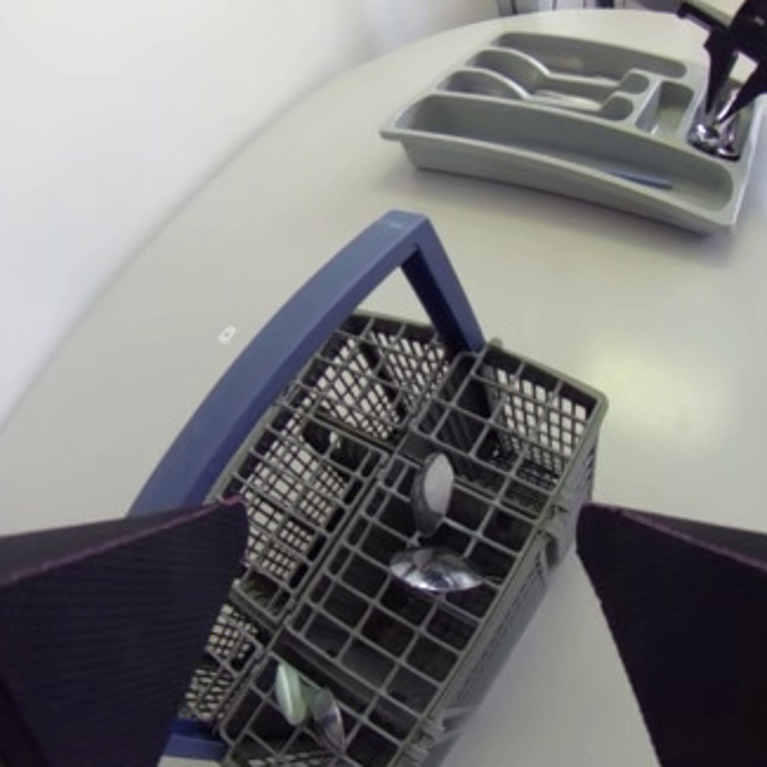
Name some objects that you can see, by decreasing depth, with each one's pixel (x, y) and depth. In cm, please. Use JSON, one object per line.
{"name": "gray plastic cutlery tray", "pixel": [600, 123], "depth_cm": 44.2}
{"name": "metal spoon", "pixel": [433, 484], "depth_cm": 19.3}
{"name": "metal spoon", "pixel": [425, 569], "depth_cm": 18.8}
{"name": "metal spoon", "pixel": [324, 711], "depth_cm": 16.5}

